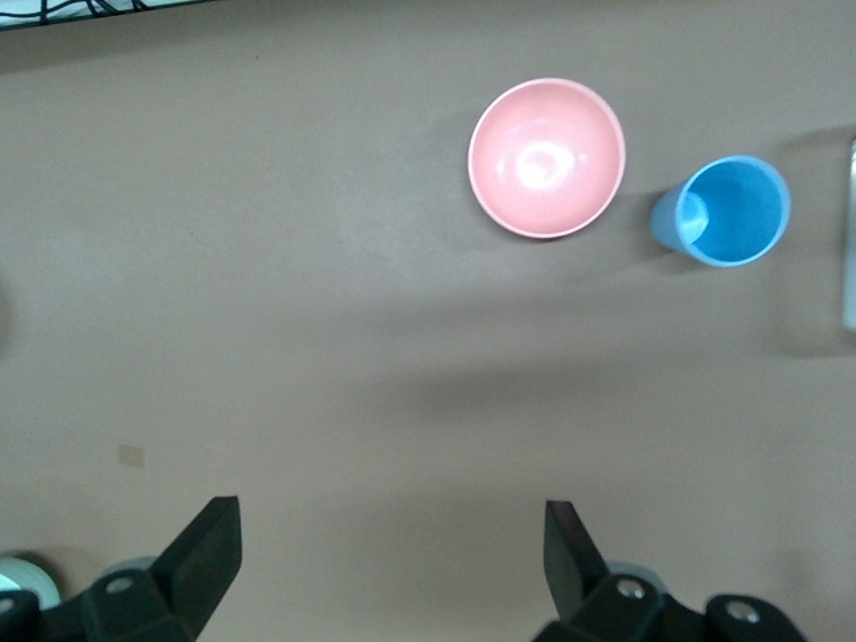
Relative move from jaws to the blue cup in inches? right by 11.1 inches, up by 4.8 inches, forward by 12.5 inches
Before approaching the pink bowl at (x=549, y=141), how far must I move horizontally and vertically to be lined up in inches? right by 4.9 inches, up by 7.6 inches
How far ahead, along the approach direction, is the pink bowl from the gripper fingers in inches? approximately 13.8 inches
